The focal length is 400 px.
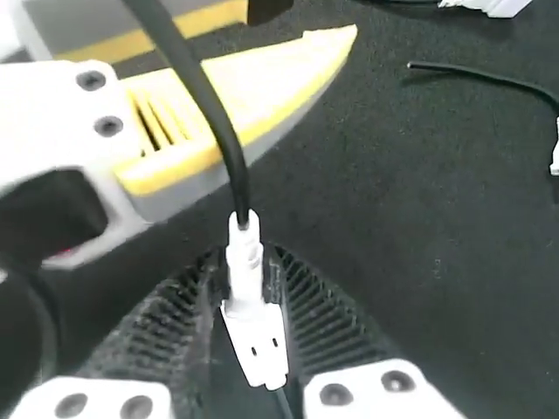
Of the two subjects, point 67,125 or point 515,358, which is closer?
point 67,125

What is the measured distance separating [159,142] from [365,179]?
0.183m

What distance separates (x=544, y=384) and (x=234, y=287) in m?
0.232

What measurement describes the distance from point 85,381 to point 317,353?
0.047 metres

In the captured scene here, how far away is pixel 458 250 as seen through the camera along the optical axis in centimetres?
24.6

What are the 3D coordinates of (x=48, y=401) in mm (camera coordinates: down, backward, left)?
(35, -70, 40)

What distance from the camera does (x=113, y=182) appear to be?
7.2 centimetres

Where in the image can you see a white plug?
(254, 340)

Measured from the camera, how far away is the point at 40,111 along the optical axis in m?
0.067

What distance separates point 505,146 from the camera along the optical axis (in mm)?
258

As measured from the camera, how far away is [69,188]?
2.68 inches

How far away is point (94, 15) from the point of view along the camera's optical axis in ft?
0.309

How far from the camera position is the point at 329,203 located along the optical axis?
238 millimetres

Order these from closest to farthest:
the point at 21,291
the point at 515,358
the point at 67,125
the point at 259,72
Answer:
the point at 67,125 → the point at 259,72 → the point at 21,291 → the point at 515,358

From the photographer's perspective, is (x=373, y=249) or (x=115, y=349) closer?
(x=115, y=349)

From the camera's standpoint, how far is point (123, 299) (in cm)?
21.6

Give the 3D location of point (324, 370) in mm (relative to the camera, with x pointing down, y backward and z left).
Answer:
(34, -82, -10)

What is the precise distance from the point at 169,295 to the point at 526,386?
0.244m
